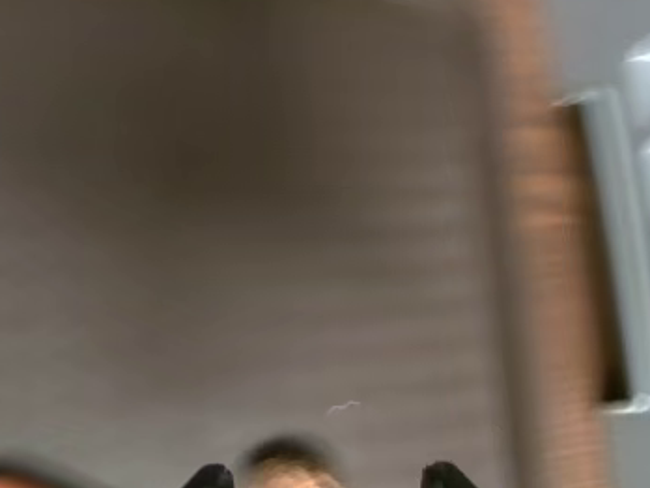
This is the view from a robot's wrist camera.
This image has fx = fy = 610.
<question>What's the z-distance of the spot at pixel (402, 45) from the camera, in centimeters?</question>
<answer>The spot at pixel (402, 45) appears at a camera distance of 29.7 centimeters.</answer>
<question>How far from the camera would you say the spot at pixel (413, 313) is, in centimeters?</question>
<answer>From the lens, the spot at pixel (413, 313) is about 27.3 centimeters away.</answer>
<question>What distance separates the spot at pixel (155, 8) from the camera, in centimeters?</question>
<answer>The spot at pixel (155, 8) is at a depth of 26.8 centimeters.</answer>
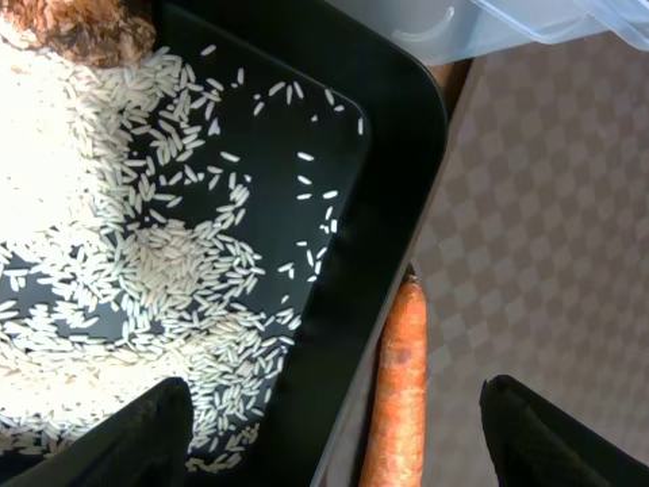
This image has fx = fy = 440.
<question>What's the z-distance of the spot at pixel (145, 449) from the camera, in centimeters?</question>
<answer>The spot at pixel (145, 449) appears at a camera distance of 7.4 centimeters.</answer>
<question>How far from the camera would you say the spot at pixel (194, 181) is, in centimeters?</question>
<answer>From the lens, the spot at pixel (194, 181) is about 16.1 centimeters away.</answer>
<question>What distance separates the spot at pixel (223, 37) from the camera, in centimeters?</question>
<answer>The spot at pixel (223, 37) is at a depth of 15.6 centimeters.</answer>
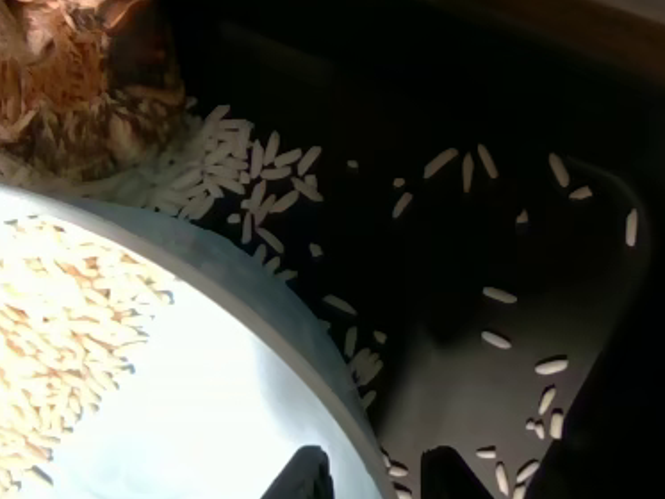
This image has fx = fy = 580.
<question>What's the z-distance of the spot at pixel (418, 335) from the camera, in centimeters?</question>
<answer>The spot at pixel (418, 335) appears at a camera distance of 11.1 centimeters.</answer>
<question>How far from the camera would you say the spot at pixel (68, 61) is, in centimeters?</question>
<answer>From the lens, the spot at pixel (68, 61) is about 9.2 centimeters away.</answer>
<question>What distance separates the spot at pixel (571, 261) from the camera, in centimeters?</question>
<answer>The spot at pixel (571, 261) is at a depth of 10.4 centimeters.</answer>
